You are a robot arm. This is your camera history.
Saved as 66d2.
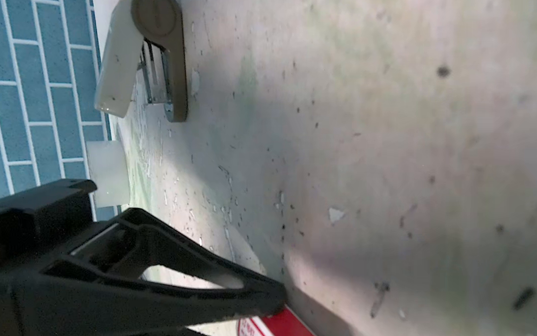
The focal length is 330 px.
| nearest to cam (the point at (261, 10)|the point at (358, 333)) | point at (358, 333) |
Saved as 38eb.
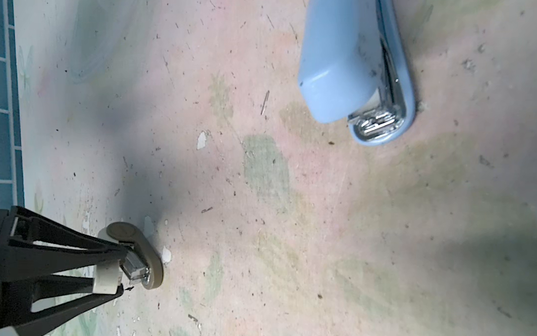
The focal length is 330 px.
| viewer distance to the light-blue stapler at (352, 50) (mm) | 109 |
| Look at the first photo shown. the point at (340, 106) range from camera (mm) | 93 |
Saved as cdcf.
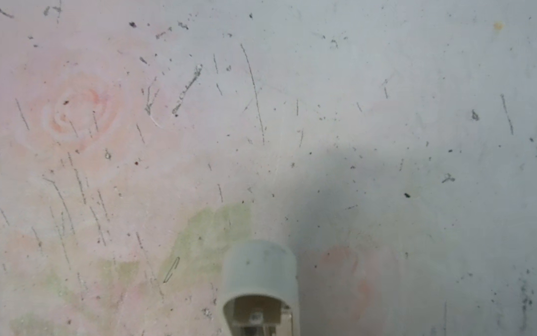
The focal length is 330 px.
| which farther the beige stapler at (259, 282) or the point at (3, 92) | point at (3, 92) |
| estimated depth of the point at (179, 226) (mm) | 156 |
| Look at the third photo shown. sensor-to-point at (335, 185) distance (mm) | 156 |
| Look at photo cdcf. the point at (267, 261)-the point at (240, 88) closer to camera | point at (267, 261) |
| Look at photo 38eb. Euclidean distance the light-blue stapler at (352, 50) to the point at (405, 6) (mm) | 50 |
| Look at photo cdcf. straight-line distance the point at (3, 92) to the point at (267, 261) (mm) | 177 |
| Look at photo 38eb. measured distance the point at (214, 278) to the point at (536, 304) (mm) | 174 |
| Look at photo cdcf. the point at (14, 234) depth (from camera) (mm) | 161 |
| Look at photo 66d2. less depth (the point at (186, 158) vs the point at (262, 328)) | point at (262, 328) |
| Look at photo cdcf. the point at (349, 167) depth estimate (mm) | 159 |
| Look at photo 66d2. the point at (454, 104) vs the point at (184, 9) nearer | point at (454, 104) |
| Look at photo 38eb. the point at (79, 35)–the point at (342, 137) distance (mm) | 380 |
